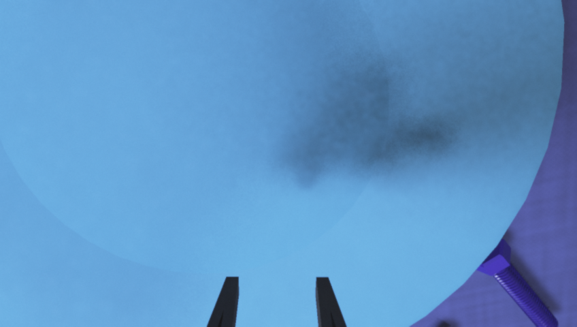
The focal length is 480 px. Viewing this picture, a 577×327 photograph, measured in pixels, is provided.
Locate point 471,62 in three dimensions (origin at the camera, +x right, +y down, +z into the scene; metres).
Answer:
(0.063, -0.035, 0.163)

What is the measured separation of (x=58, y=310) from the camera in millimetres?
207

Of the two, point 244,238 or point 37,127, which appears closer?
point 37,127

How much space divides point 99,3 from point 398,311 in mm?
170

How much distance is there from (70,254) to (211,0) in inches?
4.84

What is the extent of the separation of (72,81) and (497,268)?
18.5 centimetres

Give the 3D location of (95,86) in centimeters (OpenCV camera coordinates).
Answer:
(-6.9, -2.8, 17.1)

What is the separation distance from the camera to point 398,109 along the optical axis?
0.585 feet

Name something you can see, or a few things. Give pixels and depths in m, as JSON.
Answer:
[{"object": "bolt", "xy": [516, 285], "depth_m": 0.213}, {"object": "plate", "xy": [263, 154], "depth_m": 0.186}]

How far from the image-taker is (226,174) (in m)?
0.19

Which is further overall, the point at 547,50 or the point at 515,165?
the point at 515,165

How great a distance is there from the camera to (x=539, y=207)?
20.8cm

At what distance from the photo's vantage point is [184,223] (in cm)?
20.0

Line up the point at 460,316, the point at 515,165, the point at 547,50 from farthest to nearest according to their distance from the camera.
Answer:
1. the point at 460,316
2. the point at 515,165
3. the point at 547,50

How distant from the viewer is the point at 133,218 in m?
0.20

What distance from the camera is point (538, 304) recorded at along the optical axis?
0.22 metres

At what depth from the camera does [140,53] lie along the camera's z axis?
0.17 m

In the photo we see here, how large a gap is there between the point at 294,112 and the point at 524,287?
0.13 meters
